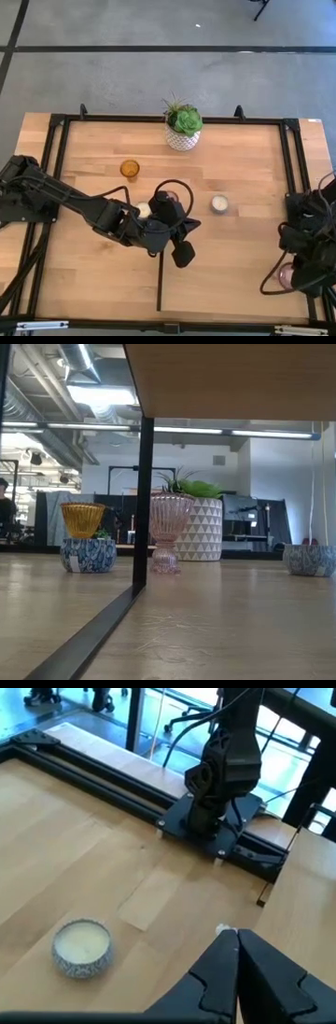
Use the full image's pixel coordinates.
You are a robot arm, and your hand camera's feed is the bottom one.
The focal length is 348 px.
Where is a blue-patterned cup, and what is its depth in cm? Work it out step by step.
Pixel: (83, 946)
Edges: (51, 948), (112, 948)
Apparent span = 112 - 51 = 61 px
Actual span ≈ 6.1 cm
Depth = focal length × actual span / apparent span = 348 × 6.1 / 61 = 34.8 cm
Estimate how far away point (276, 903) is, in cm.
31.6
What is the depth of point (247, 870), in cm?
55.7
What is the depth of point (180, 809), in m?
0.579
